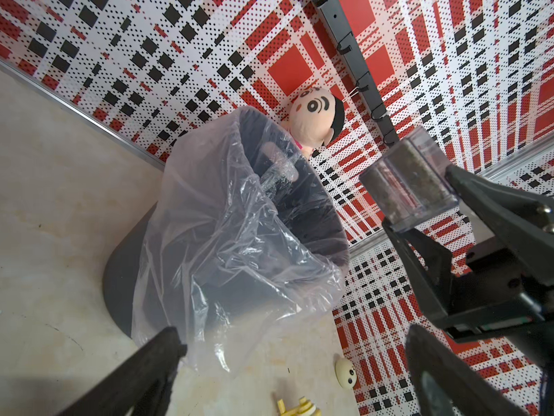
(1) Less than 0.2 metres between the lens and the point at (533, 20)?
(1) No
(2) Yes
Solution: 1
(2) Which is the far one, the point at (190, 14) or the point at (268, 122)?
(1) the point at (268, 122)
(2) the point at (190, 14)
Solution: 2
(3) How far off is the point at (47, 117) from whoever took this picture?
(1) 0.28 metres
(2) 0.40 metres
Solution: 2
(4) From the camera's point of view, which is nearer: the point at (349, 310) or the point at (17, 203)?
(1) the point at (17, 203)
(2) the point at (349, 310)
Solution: 1
